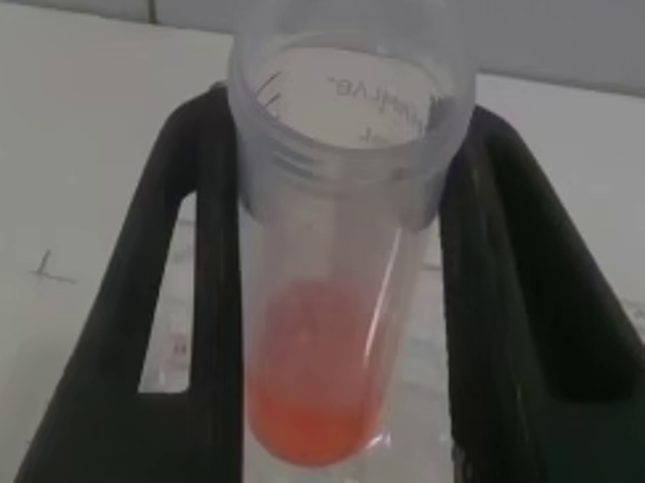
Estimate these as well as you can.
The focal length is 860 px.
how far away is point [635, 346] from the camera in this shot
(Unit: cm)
8.7 cm
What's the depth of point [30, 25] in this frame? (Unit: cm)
41.0 cm
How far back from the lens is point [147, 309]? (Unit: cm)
9.2 cm
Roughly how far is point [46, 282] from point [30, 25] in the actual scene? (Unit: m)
0.163 m
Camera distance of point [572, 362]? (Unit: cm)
8.9 cm
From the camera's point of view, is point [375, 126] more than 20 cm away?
Nope
